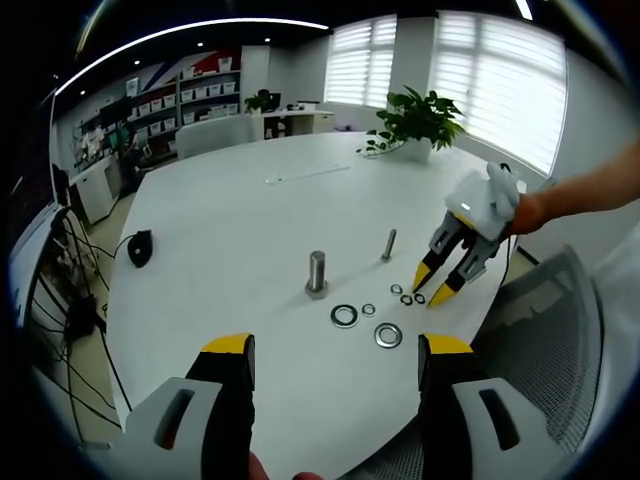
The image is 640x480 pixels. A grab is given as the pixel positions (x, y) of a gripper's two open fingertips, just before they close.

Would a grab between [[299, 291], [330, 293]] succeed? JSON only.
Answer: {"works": false, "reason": "misses"}

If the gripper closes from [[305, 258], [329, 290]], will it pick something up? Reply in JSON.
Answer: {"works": true}

